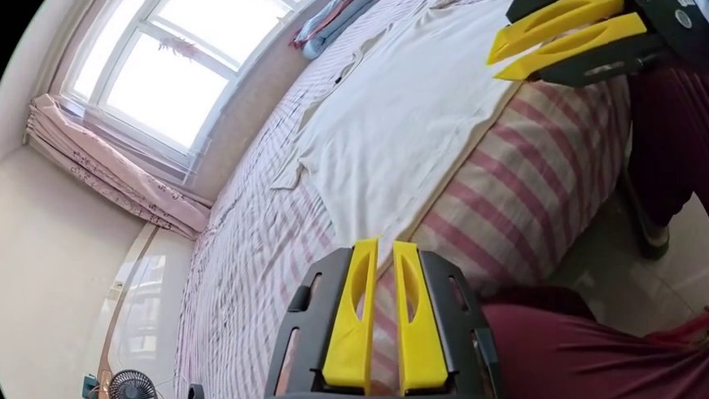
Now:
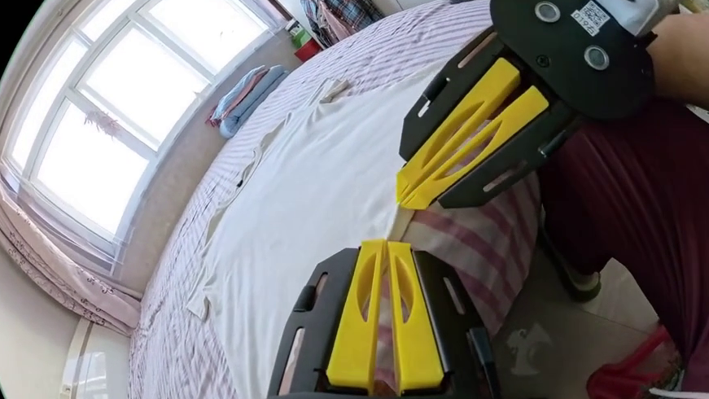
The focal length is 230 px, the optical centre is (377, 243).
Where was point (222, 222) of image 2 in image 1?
[319, 110]
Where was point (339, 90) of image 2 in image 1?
[448, 2]
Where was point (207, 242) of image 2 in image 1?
[300, 130]
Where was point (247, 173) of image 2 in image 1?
[346, 71]
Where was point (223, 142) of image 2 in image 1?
[307, 62]
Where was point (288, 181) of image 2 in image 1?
[402, 63]
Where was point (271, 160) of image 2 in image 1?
[377, 56]
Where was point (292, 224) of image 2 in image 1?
[412, 84]
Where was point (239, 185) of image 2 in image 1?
[338, 81]
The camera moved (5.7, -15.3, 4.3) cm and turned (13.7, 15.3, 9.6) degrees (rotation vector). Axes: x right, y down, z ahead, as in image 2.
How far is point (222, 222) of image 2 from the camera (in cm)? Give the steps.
Same point in image 1: (319, 110)
Lens distortion: too large to triangulate
Depth ≈ 61.5 cm
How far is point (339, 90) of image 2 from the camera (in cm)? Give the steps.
Same point in image 1: (448, 2)
Lens distortion: too large to triangulate
Depth ≈ 54.2 cm
